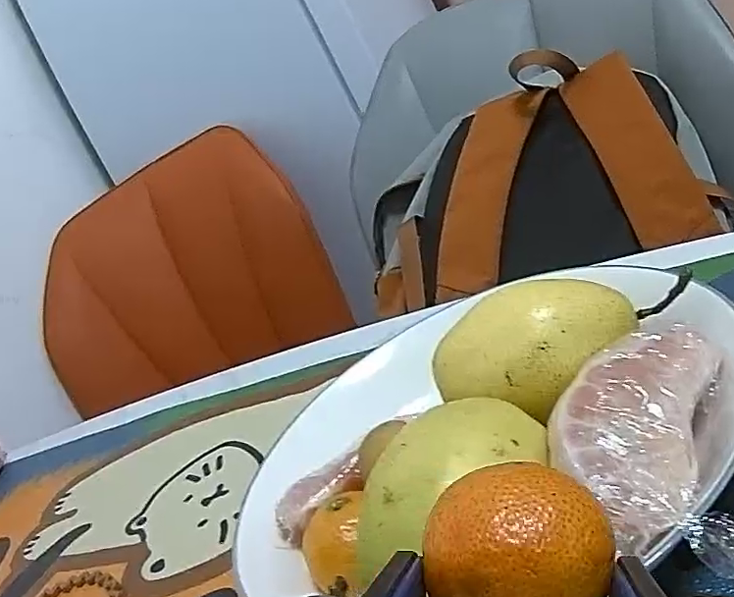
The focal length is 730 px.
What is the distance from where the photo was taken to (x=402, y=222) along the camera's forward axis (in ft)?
2.48

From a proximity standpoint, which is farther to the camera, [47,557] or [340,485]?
[47,557]

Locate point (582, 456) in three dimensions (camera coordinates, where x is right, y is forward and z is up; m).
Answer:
(0.058, 0.190, -0.043)

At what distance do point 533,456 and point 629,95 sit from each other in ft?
1.63

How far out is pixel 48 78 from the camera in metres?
1.21

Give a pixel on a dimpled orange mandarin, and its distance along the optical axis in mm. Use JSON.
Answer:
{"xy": [520, 554], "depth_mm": 121}

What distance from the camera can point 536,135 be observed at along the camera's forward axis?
0.67 m

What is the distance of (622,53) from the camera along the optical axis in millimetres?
674

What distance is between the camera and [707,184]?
575 millimetres

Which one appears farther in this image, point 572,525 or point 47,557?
point 47,557

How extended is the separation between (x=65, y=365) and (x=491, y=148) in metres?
0.75

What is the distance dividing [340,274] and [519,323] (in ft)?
2.89

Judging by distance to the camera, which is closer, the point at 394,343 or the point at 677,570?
the point at 677,570

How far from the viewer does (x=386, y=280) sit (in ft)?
2.49

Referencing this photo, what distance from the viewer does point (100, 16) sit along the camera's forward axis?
109.8 centimetres

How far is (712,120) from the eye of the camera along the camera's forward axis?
0.59 metres

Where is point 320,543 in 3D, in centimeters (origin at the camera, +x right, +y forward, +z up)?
(-1.8, 24.3, -8.3)

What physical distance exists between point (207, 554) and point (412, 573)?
0.836ft
